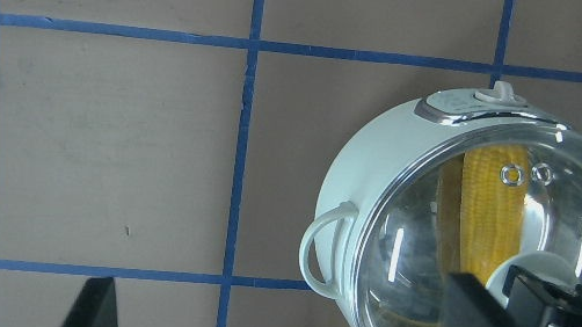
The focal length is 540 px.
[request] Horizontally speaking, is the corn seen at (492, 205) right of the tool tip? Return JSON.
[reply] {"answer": true}
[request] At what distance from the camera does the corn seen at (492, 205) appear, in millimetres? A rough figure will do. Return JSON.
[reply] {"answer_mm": 448}
